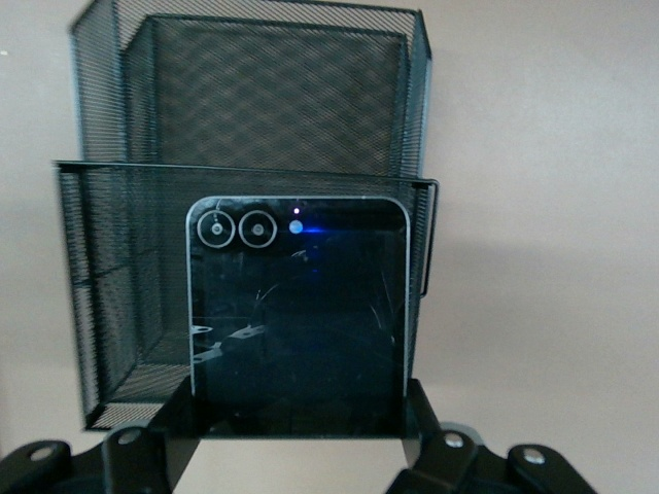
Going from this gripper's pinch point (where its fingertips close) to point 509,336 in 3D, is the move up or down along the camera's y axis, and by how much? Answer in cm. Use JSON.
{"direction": "down", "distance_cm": 4.2}

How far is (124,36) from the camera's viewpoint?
0.321 meters

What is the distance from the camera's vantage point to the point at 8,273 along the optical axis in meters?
0.421

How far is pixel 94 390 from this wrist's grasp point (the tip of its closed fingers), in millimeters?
226

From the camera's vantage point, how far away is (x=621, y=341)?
470 millimetres

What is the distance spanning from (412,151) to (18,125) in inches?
15.07

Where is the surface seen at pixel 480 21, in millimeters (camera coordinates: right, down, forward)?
(144, -222, 385)

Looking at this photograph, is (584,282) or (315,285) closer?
(315,285)

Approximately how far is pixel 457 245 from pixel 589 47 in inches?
9.24

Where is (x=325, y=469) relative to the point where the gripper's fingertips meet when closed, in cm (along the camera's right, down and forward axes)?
(0.3, 21.6, 33.0)

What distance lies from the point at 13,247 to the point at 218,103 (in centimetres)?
26.6

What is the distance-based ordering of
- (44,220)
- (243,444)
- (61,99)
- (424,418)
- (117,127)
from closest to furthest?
(424,418) < (117,127) < (61,99) < (44,220) < (243,444)

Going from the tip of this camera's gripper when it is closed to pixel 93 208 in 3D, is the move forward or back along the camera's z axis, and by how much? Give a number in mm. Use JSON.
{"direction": "forward", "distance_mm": 125}

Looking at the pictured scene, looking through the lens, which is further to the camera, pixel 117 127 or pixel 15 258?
pixel 15 258

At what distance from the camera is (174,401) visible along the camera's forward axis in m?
0.131

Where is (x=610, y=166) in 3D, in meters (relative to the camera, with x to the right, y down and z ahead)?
(0.298, -0.088, 0.422)

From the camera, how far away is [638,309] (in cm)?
46.2

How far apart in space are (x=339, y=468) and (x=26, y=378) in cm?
38.2

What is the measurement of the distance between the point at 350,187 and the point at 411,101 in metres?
0.096

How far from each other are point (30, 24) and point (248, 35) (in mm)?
202

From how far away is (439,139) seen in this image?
40.9 centimetres

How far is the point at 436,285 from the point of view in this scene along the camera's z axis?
0.444 metres

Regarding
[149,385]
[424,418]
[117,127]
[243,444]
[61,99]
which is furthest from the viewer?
[243,444]

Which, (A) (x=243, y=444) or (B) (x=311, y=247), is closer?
(B) (x=311, y=247)

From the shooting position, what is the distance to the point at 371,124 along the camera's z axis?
0.402m

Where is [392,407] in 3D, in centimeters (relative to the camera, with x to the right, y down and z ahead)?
(2.2, 5.6, 14.1)

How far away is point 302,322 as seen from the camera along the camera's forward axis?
14.0cm
